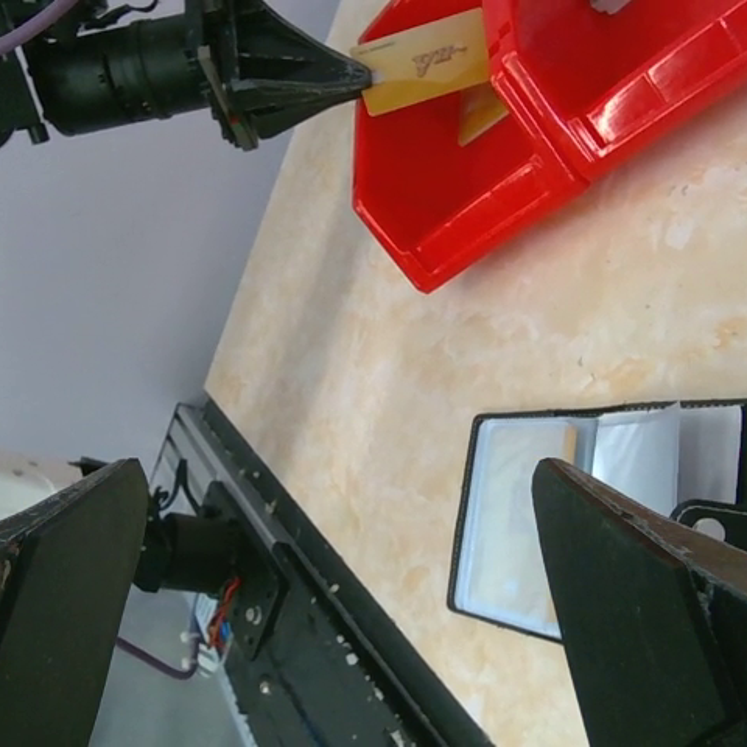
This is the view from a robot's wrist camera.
1. How far left or right should I steer the arm to line up with the gold credit card at pixel (427, 61)? Answer in centimeters. Positive means right.
4.7
2. If the gripper moves 70 centimeters in the direction it points, is it still short of the gold credit card at pixel (427, 61), or not? True or false?
false
